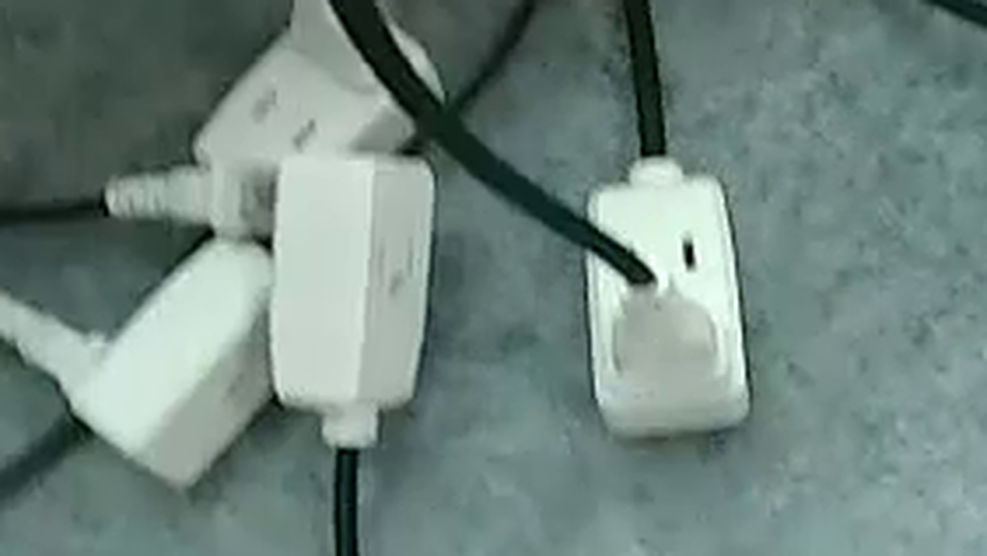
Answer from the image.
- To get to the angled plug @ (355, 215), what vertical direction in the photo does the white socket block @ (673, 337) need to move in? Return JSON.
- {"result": "up"}
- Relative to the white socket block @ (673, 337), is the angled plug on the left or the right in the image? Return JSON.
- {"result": "left"}
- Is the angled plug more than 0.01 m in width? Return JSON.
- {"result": true}
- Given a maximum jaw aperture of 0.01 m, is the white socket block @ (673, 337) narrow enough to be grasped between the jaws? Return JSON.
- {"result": false}
